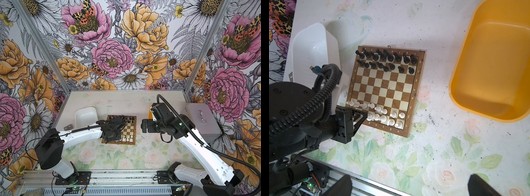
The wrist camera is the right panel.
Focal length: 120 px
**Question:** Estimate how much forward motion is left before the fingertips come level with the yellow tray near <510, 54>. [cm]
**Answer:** Around 26.0 centimetres forward.

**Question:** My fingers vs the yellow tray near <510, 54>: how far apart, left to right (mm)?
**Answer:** I'd say 252 millimetres right.

